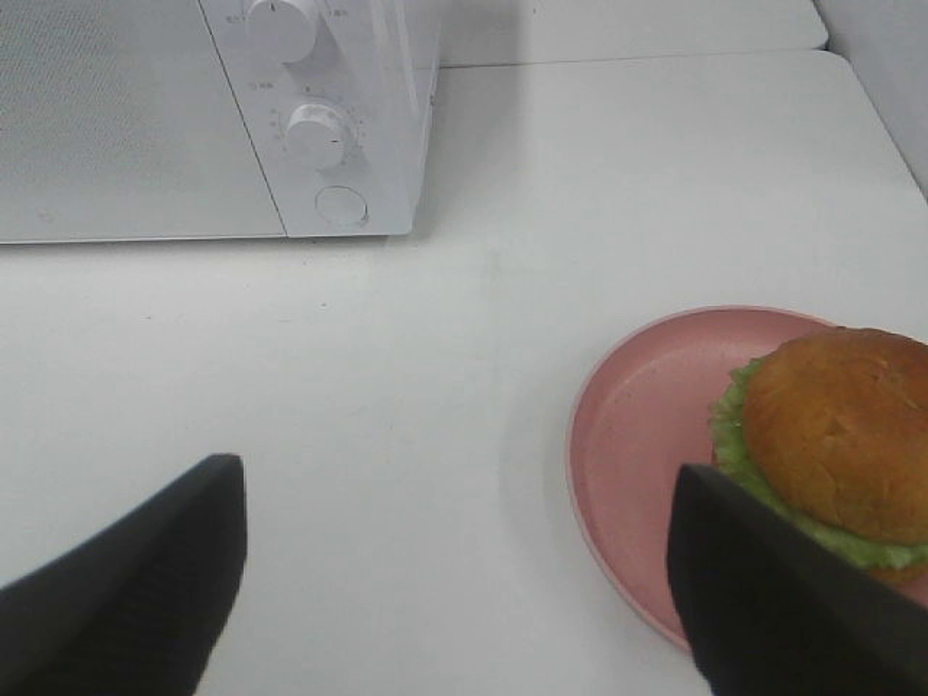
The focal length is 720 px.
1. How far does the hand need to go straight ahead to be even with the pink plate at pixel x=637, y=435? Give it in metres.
0.256 metres
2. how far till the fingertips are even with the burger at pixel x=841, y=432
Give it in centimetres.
15.3 centimetres
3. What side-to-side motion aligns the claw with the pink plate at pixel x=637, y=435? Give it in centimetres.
right: 10.2 centimetres
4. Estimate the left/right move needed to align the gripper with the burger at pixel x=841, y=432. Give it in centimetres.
right: 15.4 centimetres
